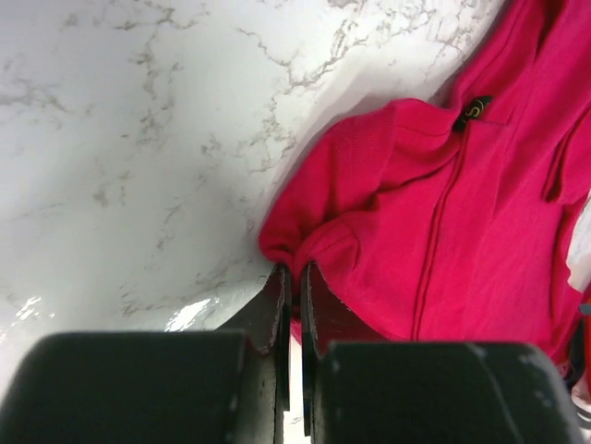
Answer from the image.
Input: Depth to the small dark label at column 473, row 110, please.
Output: About 7.3 in.
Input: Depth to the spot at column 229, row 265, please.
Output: About 5.3 in.
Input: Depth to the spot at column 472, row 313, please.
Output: About 11.6 in.
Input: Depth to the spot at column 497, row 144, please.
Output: About 7.8 in.
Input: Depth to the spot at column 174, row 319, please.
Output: About 5.1 in.
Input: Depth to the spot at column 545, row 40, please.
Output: About 7.9 in.
